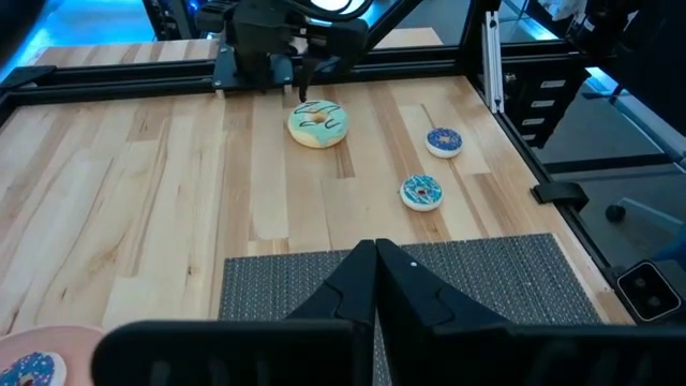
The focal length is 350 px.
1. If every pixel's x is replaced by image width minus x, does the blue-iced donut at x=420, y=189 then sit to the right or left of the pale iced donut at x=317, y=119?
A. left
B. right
A
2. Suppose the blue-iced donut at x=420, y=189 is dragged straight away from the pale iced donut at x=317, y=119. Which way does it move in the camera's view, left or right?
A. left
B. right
B
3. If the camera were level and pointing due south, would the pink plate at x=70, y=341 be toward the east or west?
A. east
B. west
A
